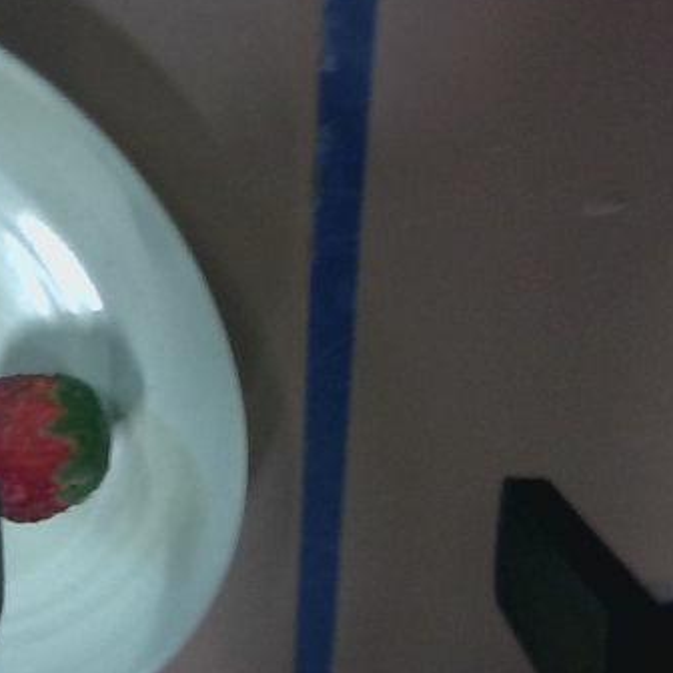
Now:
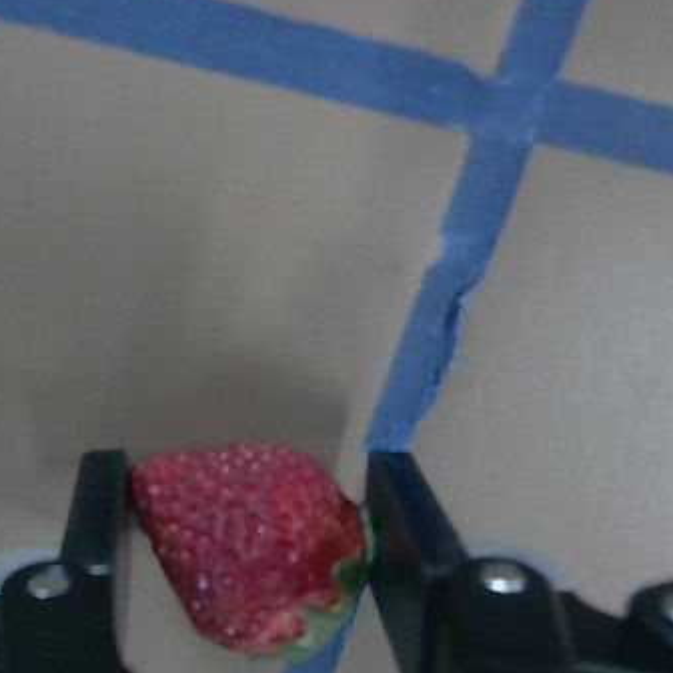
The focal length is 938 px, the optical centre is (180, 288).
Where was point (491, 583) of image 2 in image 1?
on the gripper
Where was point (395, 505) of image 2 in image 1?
on the gripper
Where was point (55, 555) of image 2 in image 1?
on the gripper
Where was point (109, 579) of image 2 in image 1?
on the gripper
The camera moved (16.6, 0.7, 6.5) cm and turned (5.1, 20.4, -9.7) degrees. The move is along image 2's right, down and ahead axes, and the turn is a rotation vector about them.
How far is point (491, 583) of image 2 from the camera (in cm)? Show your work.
Match in image 1: it moves with the camera, so can't triangulate
Depth by eye ≈ 11.0 cm
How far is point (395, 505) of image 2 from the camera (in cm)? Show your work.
Match in image 1: it moves with the camera, so can't triangulate
Depth by eye ≈ 13.4 cm
